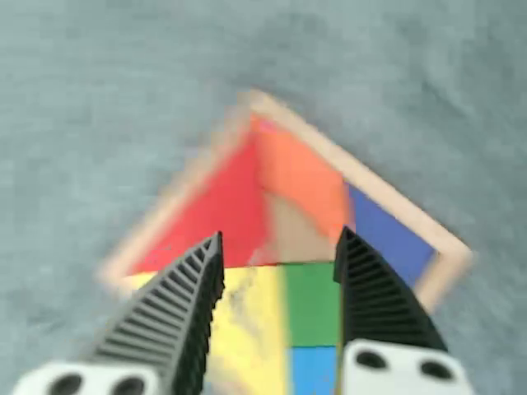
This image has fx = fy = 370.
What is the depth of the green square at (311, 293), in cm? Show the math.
Physical span ≈ 3.6 cm
Edges: (309, 262), (316, 346)
Span in pixels = √((316 - 309)² + (346 - 262)²) = 84 px
Distance from the camera = focal length × physical span / span in pixels = 370 × 3.6 / 84 = 15.9 cm
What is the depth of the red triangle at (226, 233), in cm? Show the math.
Physical span ≈ 3.9 cm
Edges: (190, 201), (251, 255)
Span in pixels = √((251 - 190)² + (255 - 201)²) = 81 px
Distance from the camera = focal length × physical span / span in pixels = 370 × 3.9 / 81 = 17.8 cm
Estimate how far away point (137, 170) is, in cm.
19.3
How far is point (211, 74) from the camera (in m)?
0.197
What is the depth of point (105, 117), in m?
0.199
